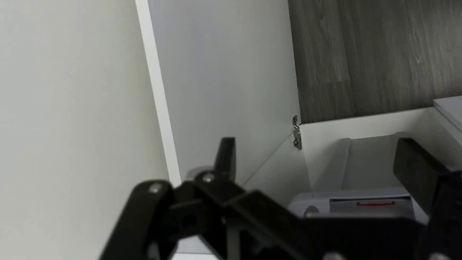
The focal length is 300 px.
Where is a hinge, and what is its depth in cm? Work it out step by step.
Pixel: (297, 141)
Opposite edges: (294, 115), (298, 148)
Size in the image = sqrt((298 - 294)**2 + (148 - 115)**2) = 33 px
True size ~ 11.5 cm
Depth = focal length * true size / size in the image = 300 * 11.5 / 33 = 104.5 cm
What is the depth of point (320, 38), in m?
1.153
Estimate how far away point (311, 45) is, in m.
1.170
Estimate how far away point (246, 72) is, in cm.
66.2
